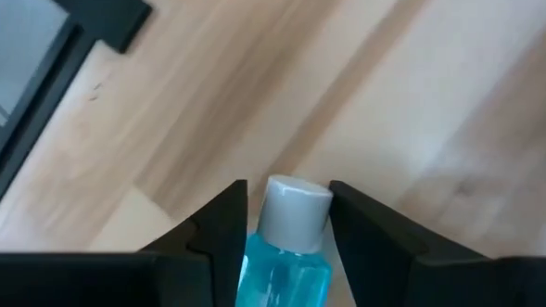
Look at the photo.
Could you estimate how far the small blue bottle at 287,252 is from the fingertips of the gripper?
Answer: 2.2 centimeters.
